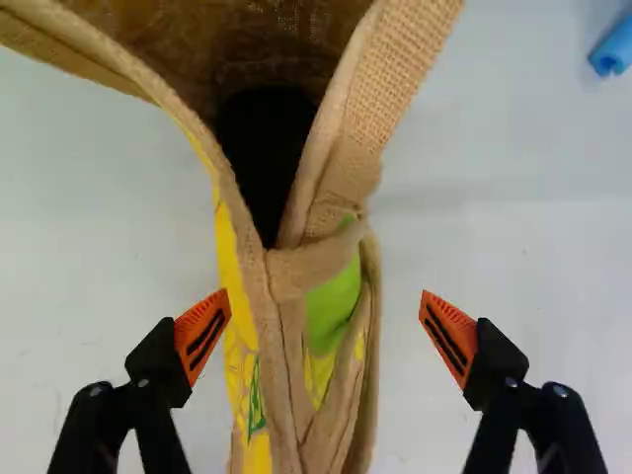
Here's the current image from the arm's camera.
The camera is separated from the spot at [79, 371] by 37.7 cm.
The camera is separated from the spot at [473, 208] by 38.8 cm.
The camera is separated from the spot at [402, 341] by 41.0 cm.
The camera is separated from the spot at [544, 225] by 40.0 cm.
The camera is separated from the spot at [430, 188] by 37.9 cm.
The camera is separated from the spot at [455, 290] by 40.4 cm.
